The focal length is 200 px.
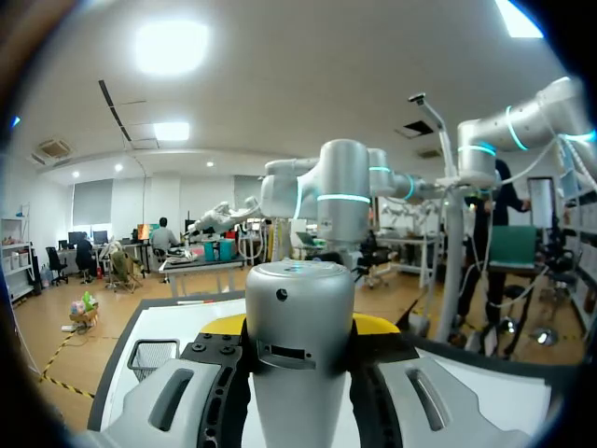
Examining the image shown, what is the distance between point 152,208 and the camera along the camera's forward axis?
3849 mm

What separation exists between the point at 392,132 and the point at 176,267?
362.1 cm

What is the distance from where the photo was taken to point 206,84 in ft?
5.174

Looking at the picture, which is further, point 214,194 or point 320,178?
point 214,194

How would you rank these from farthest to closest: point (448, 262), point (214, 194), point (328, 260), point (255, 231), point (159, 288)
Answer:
point (255, 231), point (214, 194), point (159, 288), point (448, 262), point (328, 260)

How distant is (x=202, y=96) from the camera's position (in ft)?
5.872

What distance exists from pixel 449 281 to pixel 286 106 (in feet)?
8.765

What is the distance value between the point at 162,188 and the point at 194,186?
34.63 inches

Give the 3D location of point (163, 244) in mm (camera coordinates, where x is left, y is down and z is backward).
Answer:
(2724, 250, -3158)

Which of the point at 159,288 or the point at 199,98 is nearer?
the point at 199,98

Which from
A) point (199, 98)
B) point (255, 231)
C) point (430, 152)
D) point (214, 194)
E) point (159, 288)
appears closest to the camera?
point (199, 98)

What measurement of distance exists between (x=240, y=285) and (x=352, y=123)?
10.519ft

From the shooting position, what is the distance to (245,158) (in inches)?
157.03

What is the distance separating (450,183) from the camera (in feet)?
2.347

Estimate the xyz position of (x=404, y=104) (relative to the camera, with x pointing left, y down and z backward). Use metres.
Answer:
(-1.356, -1.710, -1.997)

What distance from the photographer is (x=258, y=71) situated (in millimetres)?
1530

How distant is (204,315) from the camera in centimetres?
51.3

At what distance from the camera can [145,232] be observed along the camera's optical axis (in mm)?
3562

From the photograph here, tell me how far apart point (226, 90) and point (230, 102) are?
279 mm

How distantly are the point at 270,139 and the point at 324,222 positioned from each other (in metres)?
3.565

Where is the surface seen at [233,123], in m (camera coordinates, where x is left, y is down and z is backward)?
(1.097, -1.692, -2.644)

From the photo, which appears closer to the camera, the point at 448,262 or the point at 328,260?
the point at 328,260

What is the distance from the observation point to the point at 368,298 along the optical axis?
95.55 inches
